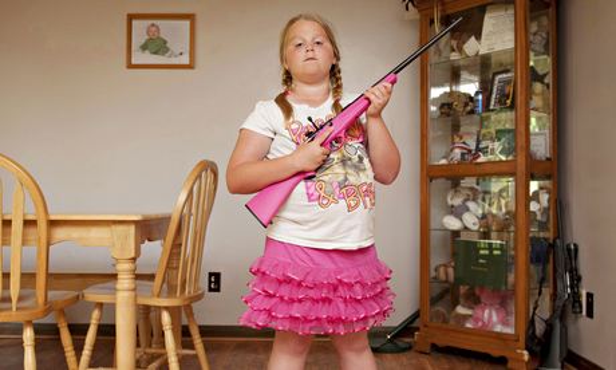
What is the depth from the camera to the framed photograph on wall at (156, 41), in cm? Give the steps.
Opposite edges: (126, 41), (195, 41)
True span across the line of sight ≈ 37.5 cm
Apparent span = 195 - 126 = 69 px
Focal length ≈ 600 px
Distance = focal length · true span / apparent span = 600 · 37.5 / 69 = 326.1 cm
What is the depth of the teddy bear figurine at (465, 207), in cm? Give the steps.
Opposite edges: (460, 184), (460, 230)
True span across the line of sight ≈ 22.0 cm
Apparent span = 230 - 184 = 46 px
Distance = focal length · true span / apparent span = 600 · 22.0 / 46 = 287.0 cm
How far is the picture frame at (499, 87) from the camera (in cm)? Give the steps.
Opposite edges: (503, 70), (499, 109)
True span across the line of sight ≈ 18.1 cm
Apparent span = √((503 - 499)² + (109 - 70)²) = 39 px
Distance = focal length · true span / apparent span = 600 · 18.1 / 39 = 278.5 cm
